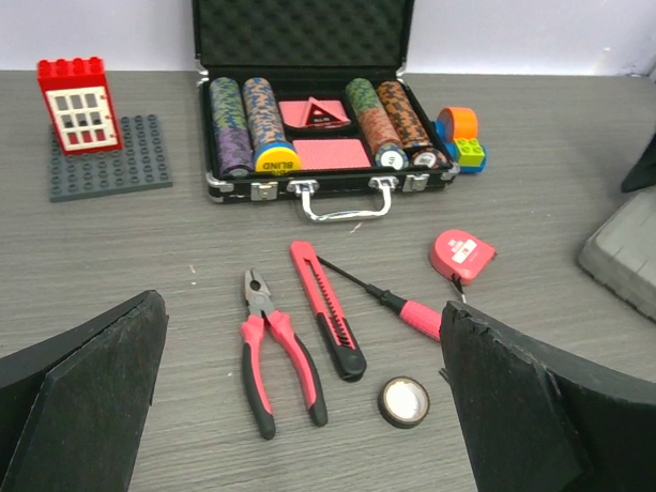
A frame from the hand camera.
**Question:** Along the tool's pointing axis, how far past the tip is the red-handled screwdriver at pixel (413, 312) (centimetres)? Leave out the unit.
**Answer:** 15.5

**Question:** Advance the TCP 6 cm along its approach direction: would it remain short of the pliers at pixel (265, 317)?
**Answer:** Yep.

**Question:** is the gripper right of the pliers at pixel (265, 317)
**Answer:** Yep.

